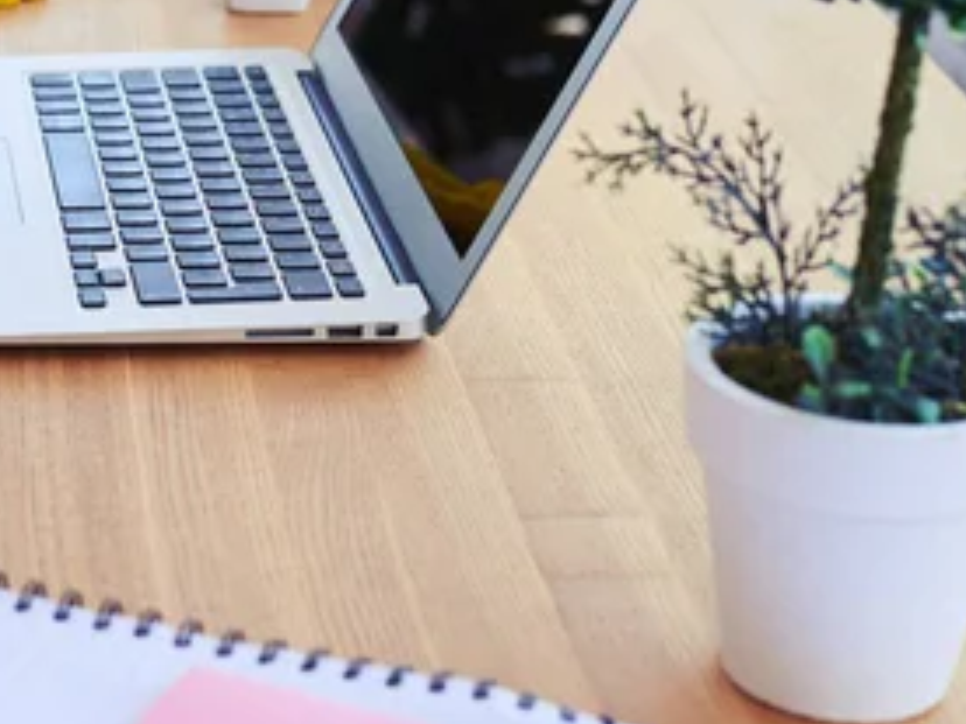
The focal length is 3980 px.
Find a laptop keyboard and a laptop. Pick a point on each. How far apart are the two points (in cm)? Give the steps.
Laptop keyboard: at (187, 190), depth ≈ 158.3 cm
Laptop: at (274, 127), depth ≈ 165.8 cm
Gap in the image plane ≈ 4.8 cm
Depth gap = 165.8 − 158.3 = 7.5 cm
Total distance = √(gap in the image plane² + depth gap²) = √(4.8² + 7.5²) = 8.9 cm
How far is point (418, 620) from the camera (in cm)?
128.9
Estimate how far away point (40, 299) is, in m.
1.485
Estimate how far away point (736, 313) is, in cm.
125.3
